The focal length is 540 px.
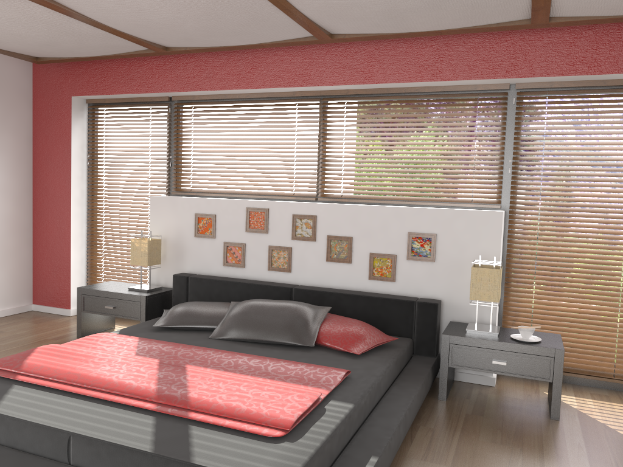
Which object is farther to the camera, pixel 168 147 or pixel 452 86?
pixel 168 147

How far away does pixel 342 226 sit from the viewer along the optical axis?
13.3ft

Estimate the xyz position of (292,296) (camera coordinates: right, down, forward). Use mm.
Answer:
(-144, 472, 4048)

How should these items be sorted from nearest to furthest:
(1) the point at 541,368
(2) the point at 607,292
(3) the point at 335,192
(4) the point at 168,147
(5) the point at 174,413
(5) the point at 174,413 → (1) the point at 541,368 → (2) the point at 607,292 → (3) the point at 335,192 → (4) the point at 168,147

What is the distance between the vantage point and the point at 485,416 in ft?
10.4

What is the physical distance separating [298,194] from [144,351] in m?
1.91

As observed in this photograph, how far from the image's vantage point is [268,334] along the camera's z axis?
133 inches

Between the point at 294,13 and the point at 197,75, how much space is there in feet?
5.04

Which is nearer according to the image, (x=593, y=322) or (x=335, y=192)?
(x=593, y=322)

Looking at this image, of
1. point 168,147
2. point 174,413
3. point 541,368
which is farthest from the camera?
point 168,147

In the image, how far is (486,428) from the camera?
118 inches

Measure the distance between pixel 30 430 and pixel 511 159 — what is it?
3357mm

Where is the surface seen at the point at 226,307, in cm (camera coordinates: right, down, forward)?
(-60, 52, 381)

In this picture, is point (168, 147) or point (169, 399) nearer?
point (169, 399)

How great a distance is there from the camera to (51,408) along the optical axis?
90.9 inches

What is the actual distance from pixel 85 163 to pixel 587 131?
14.5 ft

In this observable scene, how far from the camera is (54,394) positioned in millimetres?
2465

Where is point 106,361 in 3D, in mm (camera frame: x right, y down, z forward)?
(-1067, 665, 2803)

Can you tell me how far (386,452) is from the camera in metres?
2.33

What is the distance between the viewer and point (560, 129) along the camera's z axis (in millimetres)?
3711

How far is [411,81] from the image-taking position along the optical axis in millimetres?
3904

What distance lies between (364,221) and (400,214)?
0.27 metres

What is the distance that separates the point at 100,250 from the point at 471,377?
364cm
